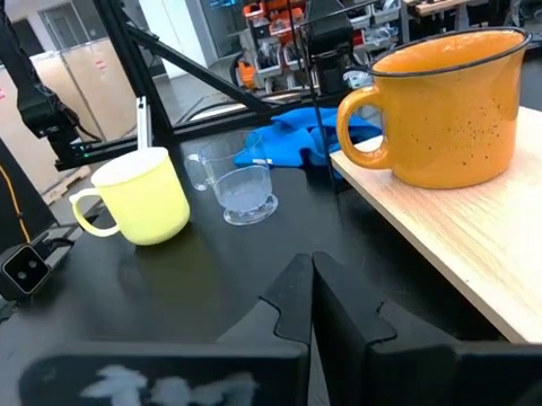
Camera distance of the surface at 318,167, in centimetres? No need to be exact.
That's 49 cm.
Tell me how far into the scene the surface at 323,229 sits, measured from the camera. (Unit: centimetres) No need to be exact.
Close to 37 cm.
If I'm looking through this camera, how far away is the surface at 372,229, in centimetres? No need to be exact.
About 34 cm.
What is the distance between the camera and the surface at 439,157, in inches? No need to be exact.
11 in.
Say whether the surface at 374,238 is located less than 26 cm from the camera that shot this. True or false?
false
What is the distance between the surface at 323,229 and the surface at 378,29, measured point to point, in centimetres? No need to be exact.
I'd say 201 cm.
